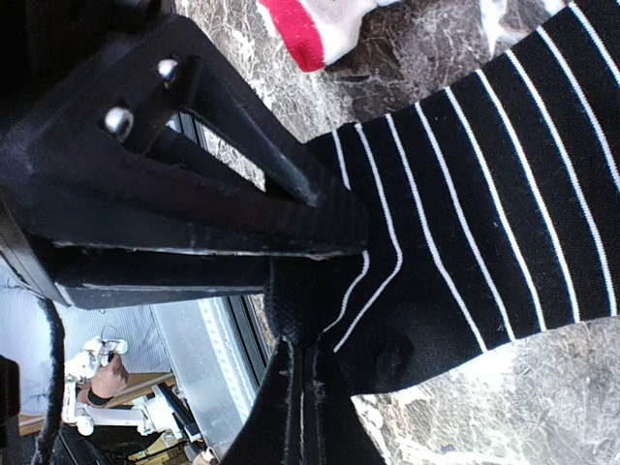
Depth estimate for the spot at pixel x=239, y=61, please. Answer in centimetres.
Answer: 17.5
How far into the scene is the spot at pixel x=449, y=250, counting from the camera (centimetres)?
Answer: 9.3
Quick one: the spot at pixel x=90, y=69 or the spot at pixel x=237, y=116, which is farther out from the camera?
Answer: spot at pixel x=237, y=116
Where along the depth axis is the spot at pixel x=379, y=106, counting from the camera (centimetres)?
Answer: 11.1
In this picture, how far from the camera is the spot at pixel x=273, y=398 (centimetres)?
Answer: 5.3
